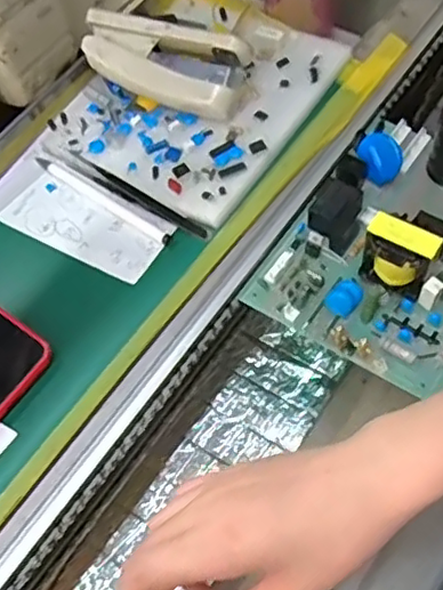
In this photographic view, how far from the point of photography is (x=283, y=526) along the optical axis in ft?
0.839

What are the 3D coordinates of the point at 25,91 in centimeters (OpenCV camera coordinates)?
(-16.5, -17.0, 57.8)

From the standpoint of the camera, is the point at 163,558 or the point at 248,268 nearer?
the point at 163,558

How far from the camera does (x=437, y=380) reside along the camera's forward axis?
0.384m

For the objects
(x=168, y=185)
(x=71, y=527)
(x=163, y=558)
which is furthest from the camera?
(x=168, y=185)

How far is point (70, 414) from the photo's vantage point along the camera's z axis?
1.230 feet

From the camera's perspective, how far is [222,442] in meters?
0.476

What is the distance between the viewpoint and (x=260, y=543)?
0.253 meters

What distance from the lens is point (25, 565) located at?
0.349 m

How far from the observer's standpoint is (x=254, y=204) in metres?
0.446

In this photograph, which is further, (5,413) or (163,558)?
(5,413)

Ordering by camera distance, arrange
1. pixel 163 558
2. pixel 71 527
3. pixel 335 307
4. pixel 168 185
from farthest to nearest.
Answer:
1. pixel 168 185
2. pixel 335 307
3. pixel 71 527
4. pixel 163 558

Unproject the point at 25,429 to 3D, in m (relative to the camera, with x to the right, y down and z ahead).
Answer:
(-0.116, 0.080, 0.382)

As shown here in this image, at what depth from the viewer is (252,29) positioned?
0.527 m

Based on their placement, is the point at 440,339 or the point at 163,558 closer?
the point at 163,558

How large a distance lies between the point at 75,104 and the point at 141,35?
69 mm

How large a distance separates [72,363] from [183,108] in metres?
0.201

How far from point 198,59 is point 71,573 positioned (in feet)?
1.209

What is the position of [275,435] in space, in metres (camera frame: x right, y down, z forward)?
(0.040, 0.104, 0.476)

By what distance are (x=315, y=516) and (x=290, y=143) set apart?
28.8 cm

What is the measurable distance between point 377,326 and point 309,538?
177 mm

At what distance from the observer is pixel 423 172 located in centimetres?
46.6

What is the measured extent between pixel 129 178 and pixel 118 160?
20 mm
